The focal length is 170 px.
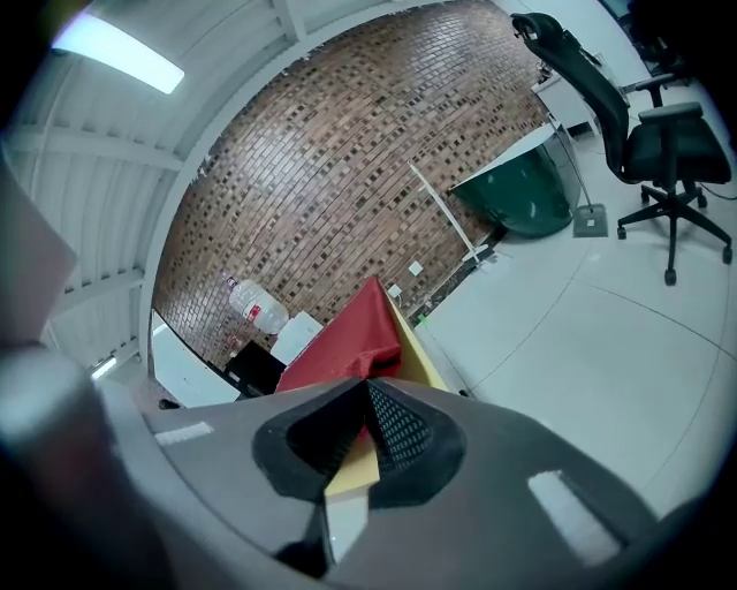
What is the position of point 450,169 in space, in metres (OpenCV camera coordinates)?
(0.662, -0.961, 1.133)

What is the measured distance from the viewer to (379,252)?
51.73 inches

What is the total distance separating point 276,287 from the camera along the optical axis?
53.61 inches

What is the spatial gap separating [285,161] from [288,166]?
51 millimetres

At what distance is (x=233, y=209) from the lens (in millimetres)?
1147

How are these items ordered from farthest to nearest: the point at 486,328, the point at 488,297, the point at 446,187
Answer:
the point at 446,187 > the point at 488,297 > the point at 486,328

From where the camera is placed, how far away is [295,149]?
1045 mm

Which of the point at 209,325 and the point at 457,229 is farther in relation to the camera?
the point at 209,325

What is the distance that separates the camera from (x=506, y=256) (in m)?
1.134

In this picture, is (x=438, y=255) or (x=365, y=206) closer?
(x=365, y=206)

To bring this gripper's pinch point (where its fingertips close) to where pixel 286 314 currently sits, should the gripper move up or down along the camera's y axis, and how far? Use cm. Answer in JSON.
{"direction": "down", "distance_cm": 11.0}

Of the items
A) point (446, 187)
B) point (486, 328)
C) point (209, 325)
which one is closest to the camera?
point (486, 328)

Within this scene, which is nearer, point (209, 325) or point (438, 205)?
point (438, 205)

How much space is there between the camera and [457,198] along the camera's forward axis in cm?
120.4

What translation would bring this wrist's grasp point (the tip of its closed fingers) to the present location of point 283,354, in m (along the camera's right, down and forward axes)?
(-0.573, 0.385, 1.008)

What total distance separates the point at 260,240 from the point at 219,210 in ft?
1.647

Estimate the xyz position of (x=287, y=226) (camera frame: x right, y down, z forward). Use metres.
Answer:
(-0.608, -0.500, 1.222)

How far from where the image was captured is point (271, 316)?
44.09 inches

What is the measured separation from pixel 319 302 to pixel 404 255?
2.585 feet

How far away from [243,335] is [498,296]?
2.178 m

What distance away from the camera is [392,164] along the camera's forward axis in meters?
1.116

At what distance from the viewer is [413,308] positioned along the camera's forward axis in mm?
1452

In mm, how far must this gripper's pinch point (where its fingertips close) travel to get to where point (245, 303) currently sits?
1243

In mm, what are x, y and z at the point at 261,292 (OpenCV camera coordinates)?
(-751, 3, 1142)

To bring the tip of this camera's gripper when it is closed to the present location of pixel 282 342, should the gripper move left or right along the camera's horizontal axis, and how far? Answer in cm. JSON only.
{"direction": "left", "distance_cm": 57.2}

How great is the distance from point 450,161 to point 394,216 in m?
0.662

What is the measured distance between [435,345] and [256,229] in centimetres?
162.4
